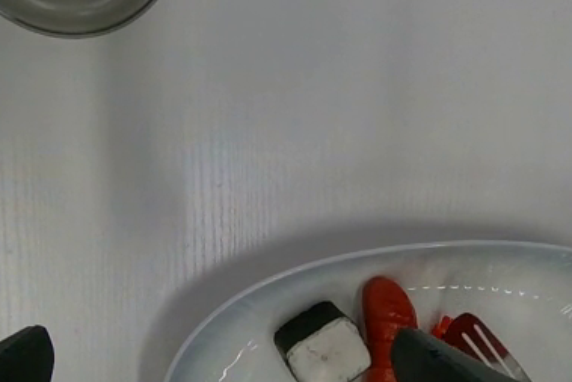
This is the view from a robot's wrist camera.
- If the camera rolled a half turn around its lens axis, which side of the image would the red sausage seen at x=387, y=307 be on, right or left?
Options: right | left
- left
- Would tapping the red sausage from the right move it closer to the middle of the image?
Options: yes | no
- yes
